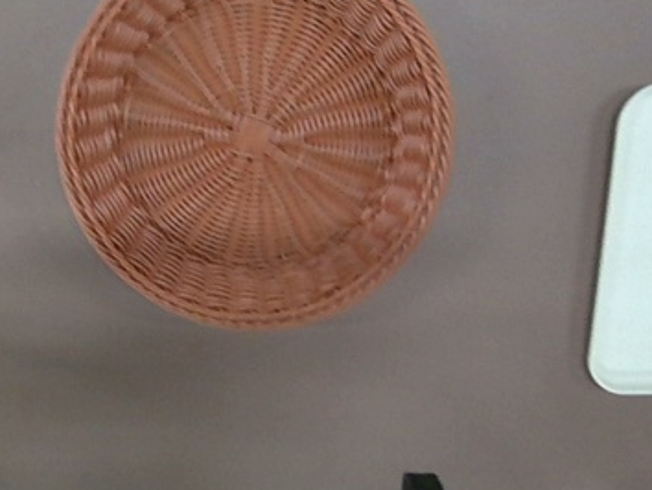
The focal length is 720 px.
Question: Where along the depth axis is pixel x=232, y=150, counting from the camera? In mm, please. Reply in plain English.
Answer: Relative to the camera, pixel x=232, y=150 sits at a depth of 569 mm.

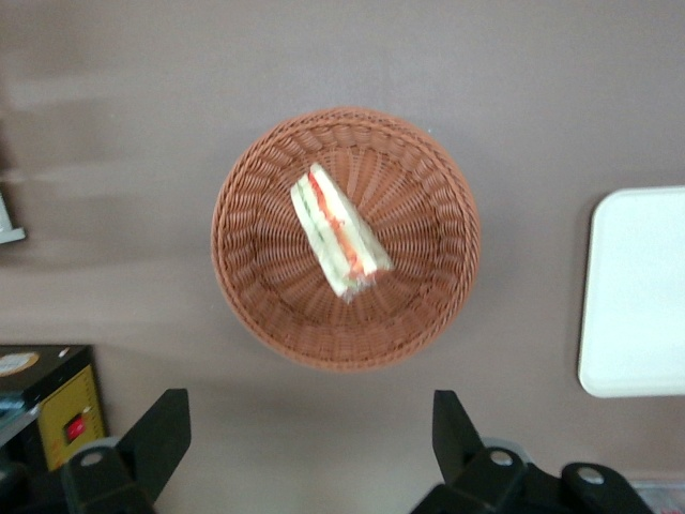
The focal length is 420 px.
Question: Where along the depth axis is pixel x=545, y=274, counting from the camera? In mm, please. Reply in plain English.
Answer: Relative to the camera, pixel x=545, y=274 sits at a depth of 509 mm.

